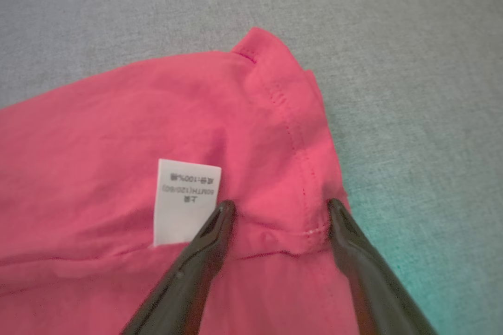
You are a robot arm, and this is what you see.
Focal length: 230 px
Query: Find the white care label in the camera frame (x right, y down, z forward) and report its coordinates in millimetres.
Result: -34, 6, 92
